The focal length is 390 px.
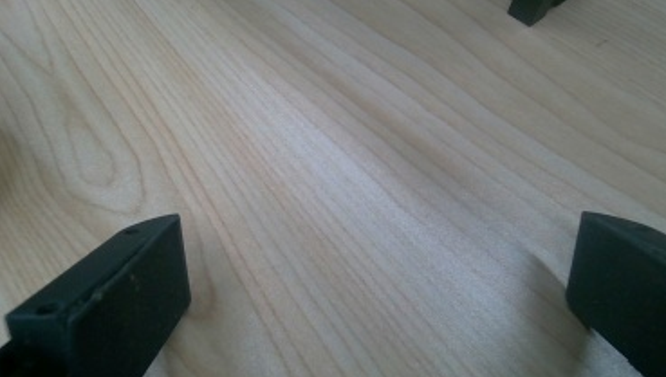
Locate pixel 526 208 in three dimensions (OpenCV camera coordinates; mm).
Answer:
(52, 5, 104)

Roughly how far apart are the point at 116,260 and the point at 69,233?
5.2 cm

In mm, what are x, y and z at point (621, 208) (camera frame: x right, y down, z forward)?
(78, 5, 103)

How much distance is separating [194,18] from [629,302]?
14.9 cm

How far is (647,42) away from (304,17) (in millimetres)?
119

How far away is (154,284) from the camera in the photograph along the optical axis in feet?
0.22

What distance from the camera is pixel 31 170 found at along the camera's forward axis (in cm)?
11.1

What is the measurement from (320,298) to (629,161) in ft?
0.31

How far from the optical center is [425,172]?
0.11 metres

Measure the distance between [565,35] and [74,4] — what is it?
0.577 ft

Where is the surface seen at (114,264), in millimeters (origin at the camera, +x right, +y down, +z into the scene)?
(-34, 12, 61)

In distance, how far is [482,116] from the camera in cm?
11.9

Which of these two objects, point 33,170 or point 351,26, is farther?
point 351,26

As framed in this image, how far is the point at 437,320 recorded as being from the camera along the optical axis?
0.294 feet

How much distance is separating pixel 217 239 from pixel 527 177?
8.6cm

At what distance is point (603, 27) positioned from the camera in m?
0.14

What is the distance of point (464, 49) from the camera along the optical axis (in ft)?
0.43

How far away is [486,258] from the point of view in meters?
0.10

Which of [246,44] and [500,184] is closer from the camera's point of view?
[500,184]

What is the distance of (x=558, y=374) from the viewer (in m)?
0.08

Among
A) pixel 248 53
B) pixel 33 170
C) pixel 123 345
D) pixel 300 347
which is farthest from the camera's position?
pixel 248 53

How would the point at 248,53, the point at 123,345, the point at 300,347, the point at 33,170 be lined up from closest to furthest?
the point at 123,345
the point at 300,347
the point at 33,170
the point at 248,53

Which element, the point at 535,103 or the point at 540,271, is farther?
the point at 535,103
